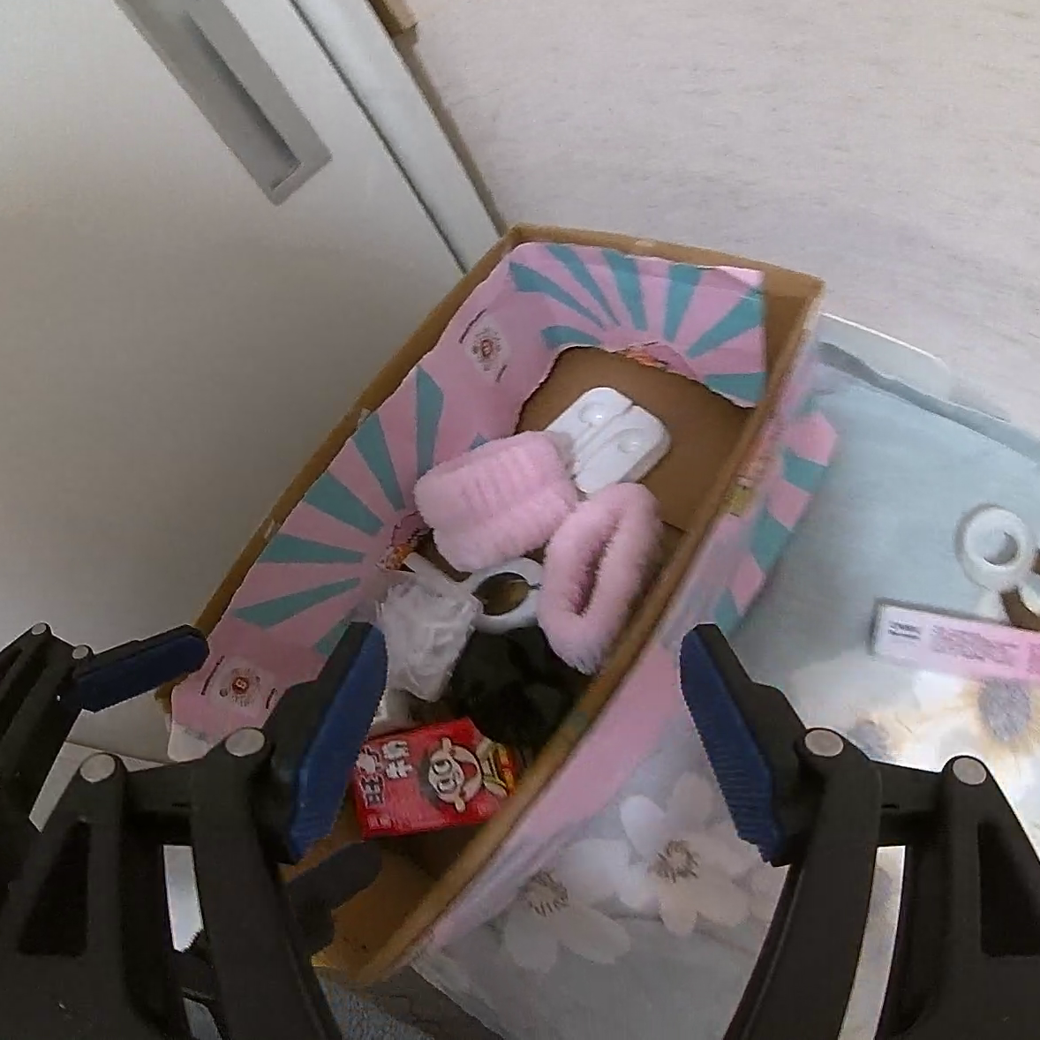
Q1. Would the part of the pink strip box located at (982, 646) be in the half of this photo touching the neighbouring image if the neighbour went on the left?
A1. no

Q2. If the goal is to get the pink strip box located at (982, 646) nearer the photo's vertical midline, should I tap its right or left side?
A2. right

